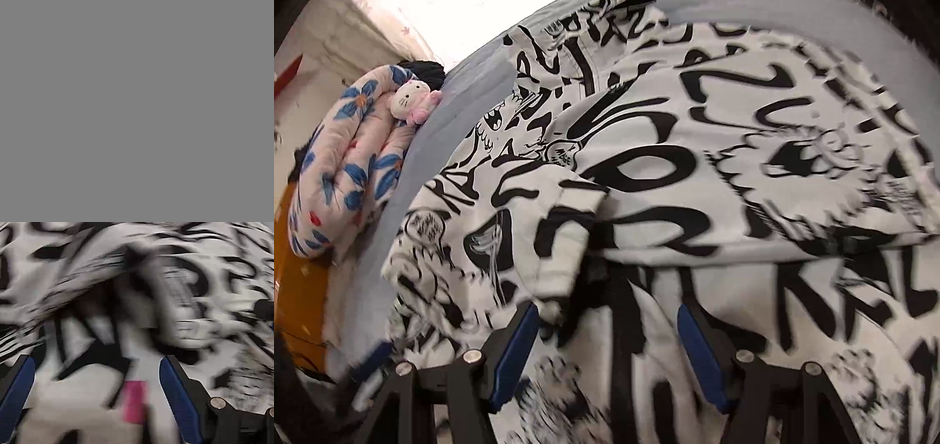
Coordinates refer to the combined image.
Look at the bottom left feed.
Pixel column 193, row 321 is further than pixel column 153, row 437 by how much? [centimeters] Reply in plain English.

Looks like 5.7 cm.

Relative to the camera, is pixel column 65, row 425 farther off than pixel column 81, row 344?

nope

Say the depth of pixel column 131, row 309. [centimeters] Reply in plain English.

That's 19.4 cm.

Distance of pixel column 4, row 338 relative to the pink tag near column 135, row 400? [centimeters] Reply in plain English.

roughly 11.7 cm

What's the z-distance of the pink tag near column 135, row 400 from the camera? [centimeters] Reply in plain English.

Roughly 15.5 cm.

